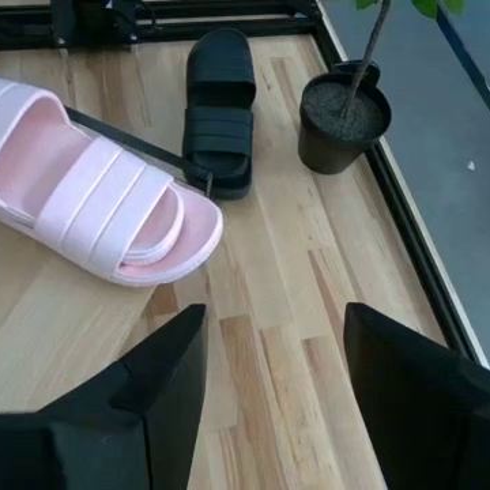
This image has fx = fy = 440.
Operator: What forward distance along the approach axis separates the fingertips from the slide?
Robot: Roughly 25.8 cm.
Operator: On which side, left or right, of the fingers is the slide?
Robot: I'd say left.
